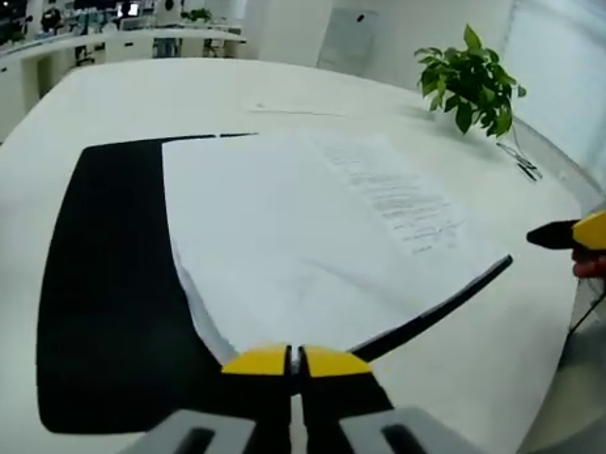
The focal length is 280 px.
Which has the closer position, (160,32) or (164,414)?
(164,414)

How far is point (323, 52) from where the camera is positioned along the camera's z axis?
3.250 m

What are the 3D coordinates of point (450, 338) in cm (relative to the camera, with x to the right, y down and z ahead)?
(12.1, 9.1, 18.9)

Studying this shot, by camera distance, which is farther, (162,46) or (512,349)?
(162,46)

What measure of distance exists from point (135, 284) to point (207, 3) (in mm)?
7616

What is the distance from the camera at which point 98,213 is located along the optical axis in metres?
0.194

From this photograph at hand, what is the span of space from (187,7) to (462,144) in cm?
724.9

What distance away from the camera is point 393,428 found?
5.3 centimetres

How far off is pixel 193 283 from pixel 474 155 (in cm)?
78.8

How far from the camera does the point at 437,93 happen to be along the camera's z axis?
710 mm

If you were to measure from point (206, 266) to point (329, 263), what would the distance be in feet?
0.303

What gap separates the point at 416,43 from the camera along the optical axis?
2.214 meters

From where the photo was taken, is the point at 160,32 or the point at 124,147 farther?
the point at 160,32

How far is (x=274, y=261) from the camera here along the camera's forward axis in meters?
0.203

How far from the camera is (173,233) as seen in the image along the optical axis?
20.1 centimetres

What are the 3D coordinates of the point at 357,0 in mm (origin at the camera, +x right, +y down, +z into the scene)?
(718, -2826, 2546)

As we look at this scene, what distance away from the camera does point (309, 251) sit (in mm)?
217
